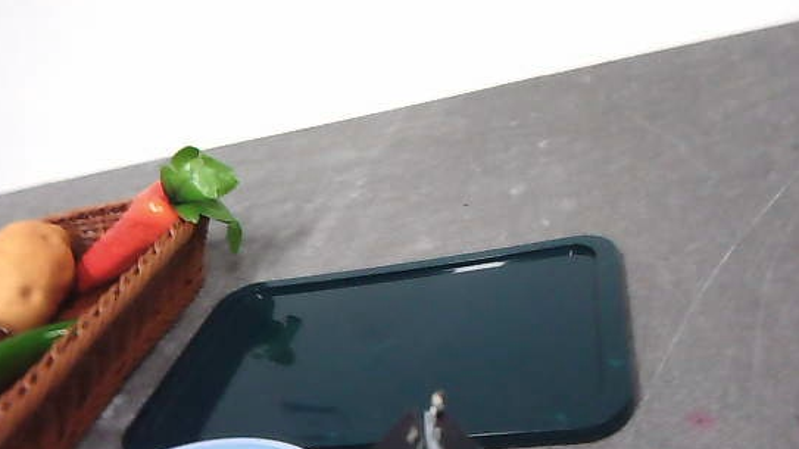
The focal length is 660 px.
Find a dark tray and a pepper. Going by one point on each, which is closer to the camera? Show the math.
Dark tray: pixel (428, 346), depth: about 36.1 cm
Pepper: pixel (2, 364), depth: about 41.8 cm
Compare the depths: 36.1 < 41.8
Answer: dark tray
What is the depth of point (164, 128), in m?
0.815
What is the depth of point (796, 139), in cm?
44.4
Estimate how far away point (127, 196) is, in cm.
74.8
